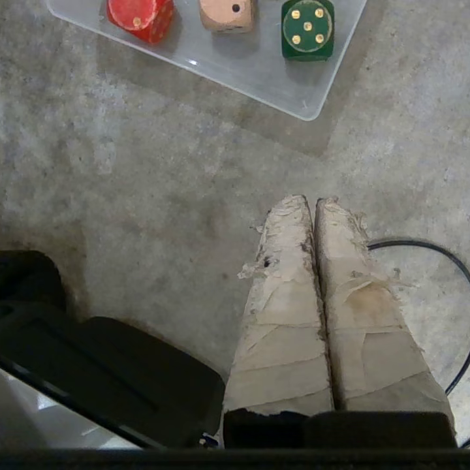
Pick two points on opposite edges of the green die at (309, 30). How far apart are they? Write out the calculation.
Actual span ≈ 4.8 cm
Endpoints: (282, 30), (333, 30)
Span in the image = 333 - 282 = 51 px
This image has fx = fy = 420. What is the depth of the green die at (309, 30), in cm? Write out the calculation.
Depth = focal length * actual span / span in the image = 420 * 4.8 / 51 = 39.5 cm
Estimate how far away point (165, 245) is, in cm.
50.8
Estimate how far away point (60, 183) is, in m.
0.493
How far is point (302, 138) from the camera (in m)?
0.464
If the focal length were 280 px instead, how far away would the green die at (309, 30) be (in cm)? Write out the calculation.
Depth = focal length * actual span / span in the image = 280 * 4.8 / 51 = 26.4 cm
